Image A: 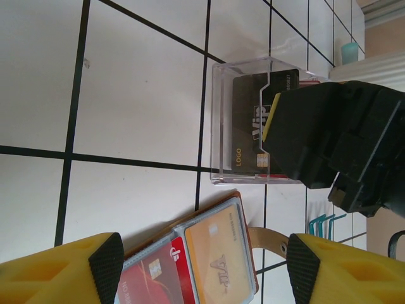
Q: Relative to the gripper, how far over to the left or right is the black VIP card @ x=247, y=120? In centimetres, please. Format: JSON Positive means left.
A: {"left_cm": -3.8}
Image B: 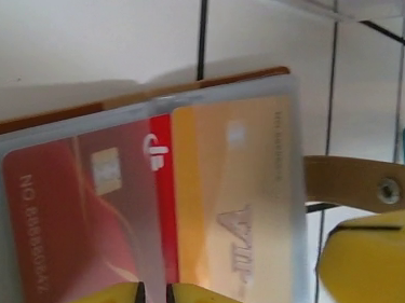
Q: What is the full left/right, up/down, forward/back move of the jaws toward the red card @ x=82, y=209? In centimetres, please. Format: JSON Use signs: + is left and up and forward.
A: {"left_cm": 1.7, "up_cm": 1.5, "forward_cm": 1.4}
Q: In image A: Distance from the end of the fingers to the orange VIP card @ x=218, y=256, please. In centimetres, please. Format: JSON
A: {"value_cm": 11.8}
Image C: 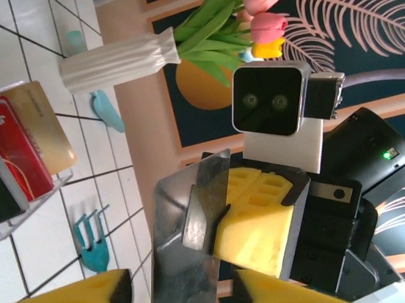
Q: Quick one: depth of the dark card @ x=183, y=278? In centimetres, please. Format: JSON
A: {"value_cm": 10.3}
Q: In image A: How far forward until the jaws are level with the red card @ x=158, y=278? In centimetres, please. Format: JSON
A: {"value_cm": 3.8}
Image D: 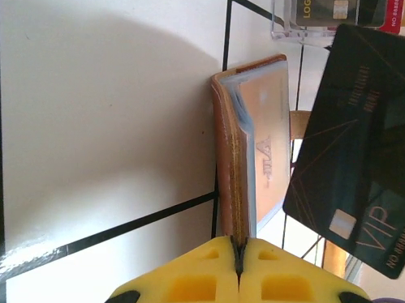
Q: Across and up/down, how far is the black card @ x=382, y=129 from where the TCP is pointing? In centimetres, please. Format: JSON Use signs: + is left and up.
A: {"left_cm": -5.1, "up_cm": 2.5}
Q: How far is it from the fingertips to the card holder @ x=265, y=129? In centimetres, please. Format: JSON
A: {"value_cm": 9.4}
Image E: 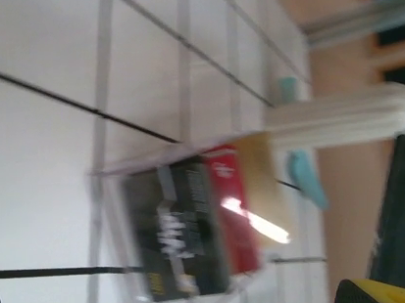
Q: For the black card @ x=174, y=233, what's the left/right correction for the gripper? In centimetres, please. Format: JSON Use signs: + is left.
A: {"left_cm": -0.6}
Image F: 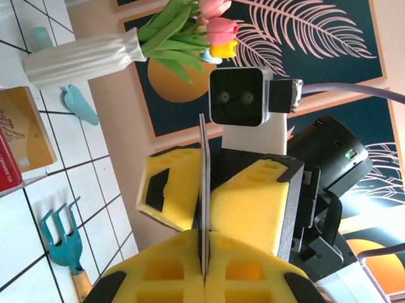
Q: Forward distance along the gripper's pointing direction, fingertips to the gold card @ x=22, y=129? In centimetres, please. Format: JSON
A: {"value_cm": 17.1}
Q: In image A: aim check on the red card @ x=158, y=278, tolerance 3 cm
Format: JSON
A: {"value": false}
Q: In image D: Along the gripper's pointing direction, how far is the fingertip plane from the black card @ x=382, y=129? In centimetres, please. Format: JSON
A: {"value_cm": 3.5}
